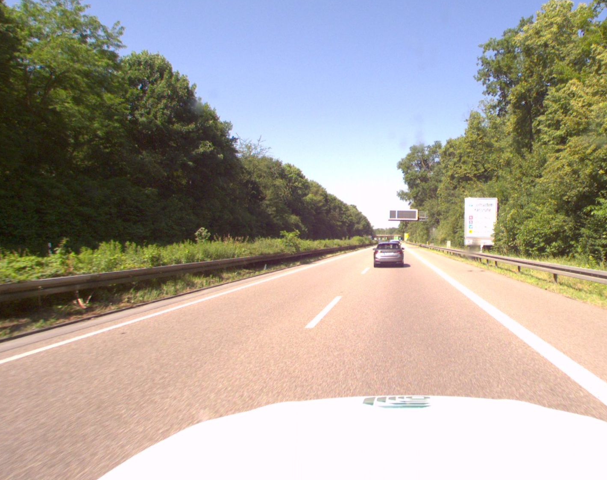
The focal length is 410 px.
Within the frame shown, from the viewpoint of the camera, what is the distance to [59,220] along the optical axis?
34.2 m

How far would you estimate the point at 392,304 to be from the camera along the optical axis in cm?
948

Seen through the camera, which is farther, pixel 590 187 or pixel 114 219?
pixel 114 219

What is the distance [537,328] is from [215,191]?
177 feet

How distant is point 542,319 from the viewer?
6841 millimetres

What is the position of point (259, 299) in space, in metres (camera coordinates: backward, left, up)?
(-11.24, 1.02, -1.52)

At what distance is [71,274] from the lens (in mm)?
10222

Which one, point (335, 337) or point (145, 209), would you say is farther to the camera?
point (145, 209)

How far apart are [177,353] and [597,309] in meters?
7.84

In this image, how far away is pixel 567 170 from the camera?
14315mm

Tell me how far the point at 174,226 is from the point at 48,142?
43.9 feet

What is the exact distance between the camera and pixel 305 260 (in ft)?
95.3

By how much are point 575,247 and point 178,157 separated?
42.9m

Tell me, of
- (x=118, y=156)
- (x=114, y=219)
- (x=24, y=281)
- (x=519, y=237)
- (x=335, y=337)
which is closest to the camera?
(x=335, y=337)

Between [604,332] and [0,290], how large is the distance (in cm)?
1013

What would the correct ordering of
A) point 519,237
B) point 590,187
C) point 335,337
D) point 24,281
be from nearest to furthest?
point 335,337 < point 24,281 < point 590,187 < point 519,237

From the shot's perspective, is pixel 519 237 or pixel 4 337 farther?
pixel 519 237

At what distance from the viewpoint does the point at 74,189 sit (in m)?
37.1

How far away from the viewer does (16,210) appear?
102ft

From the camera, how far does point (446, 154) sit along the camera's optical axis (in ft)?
181

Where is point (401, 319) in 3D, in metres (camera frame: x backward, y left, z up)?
(-7.57, -1.88, -1.49)

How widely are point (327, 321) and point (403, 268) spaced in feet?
45.8

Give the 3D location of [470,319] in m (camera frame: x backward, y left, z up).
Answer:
(-7.24, -3.11, -1.47)
